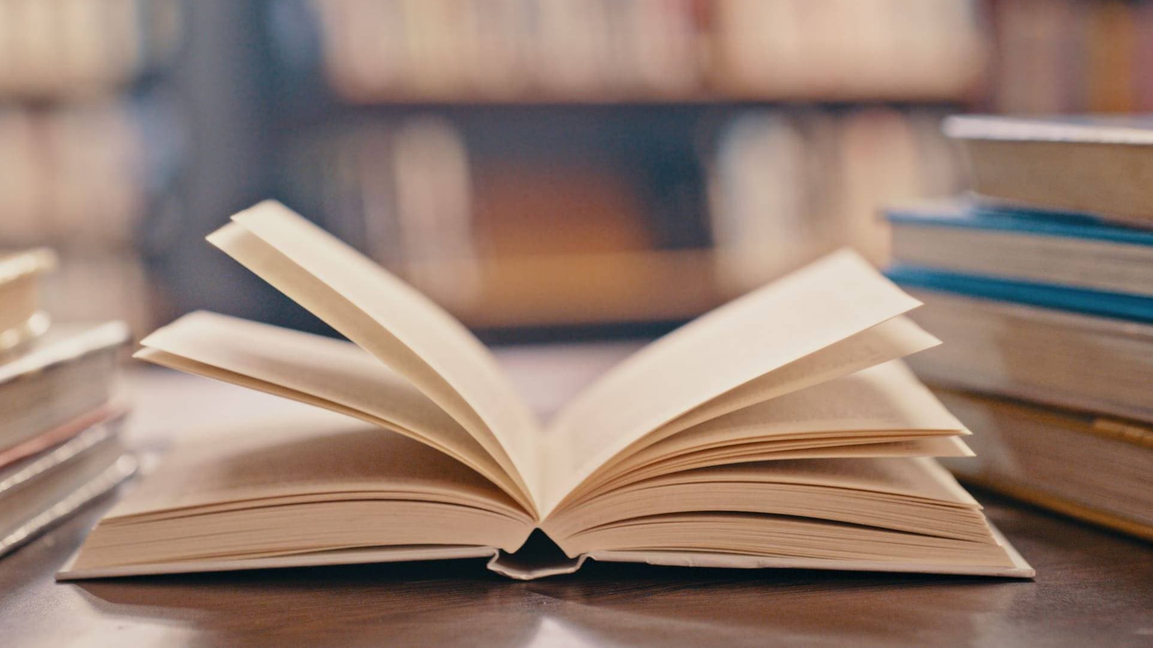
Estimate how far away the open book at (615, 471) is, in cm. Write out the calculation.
Edge pixels: (60, 574), (1031, 568)
True size ≈ 39.3 cm
Apparent size = √((1031 - 60)² + (574 - 568)²) = 971 px
Focal length ≈ 1230 px
Distance from the camera = focal length × true size / apparent size = 1230 × 39.3 / 971 = 49.8 cm
